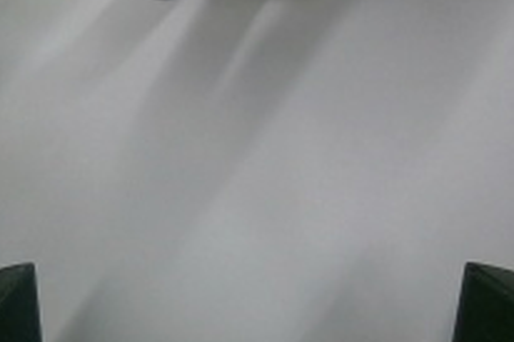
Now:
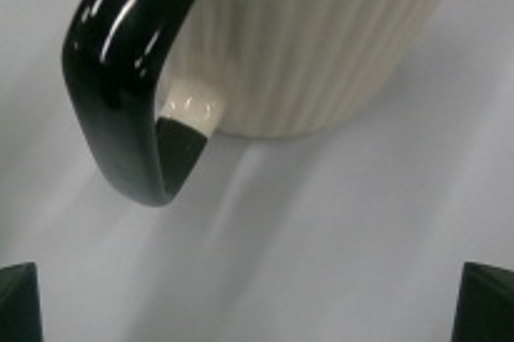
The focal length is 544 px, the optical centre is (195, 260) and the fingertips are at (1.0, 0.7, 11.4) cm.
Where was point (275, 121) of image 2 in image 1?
out of view
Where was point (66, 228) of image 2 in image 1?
[60, 69]
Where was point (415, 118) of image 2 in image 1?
out of view
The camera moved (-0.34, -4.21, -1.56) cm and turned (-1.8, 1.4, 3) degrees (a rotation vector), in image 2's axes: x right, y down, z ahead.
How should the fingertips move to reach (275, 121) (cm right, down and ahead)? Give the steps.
Match in image 1: out of view, so can't triangulate
Depth ~ 14.2 cm
Right of the camera = (x - centre x) * depth / focal length = (275 - 195) * 14.2 / 544 = 2.1 cm
Down from the camera = (y - centre y) * depth / focal length = (121 - 260) * 14.2 / 544 = -3.6 cm
Offset = (right, down, depth) - fingertips = (2.1, -3.6, 14.2) - (1.0, 0.7, 11.4) = (1.1, -4.3, 2.8) cm
Would the fingertips close on that exact spot? no
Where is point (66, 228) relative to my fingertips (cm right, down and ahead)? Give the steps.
Match in image 1: (60, 69)
Lens distortion: small
Without the rotation = (60, 69) rotated by (1.8, -1.4, -3) degrees = (34, 56)
Shift in y = 56 - 228 = -172 px
Pixels from centre = 56 - 260 = -204 px
Depth = (focal length * move down - pixels from centre * move ahead) / shift = (544 * (-4.21) - (-204) * (-1.56)) / (-172) = (-2290.24 - 318.24) / (-172) = -2608.48 / (-172) = 15.2 cm
Right of the camera = (x - centre x) * depth / focal length = (66 - 195) * 15.2 / 544 = -3.6 cm
Down from the camera = (y - centre y) * depth / focal length = (228 - 260) * 15.2 / 544 = -0.9 cm
Offset = (right, down, depth) - fingertips = (-3.6, -0.9, 15.2) - (1.0, 0.7, 11.4) = (-4.6, -1.6, 3.8) cm
Would the fingertips close on that exact spot? no
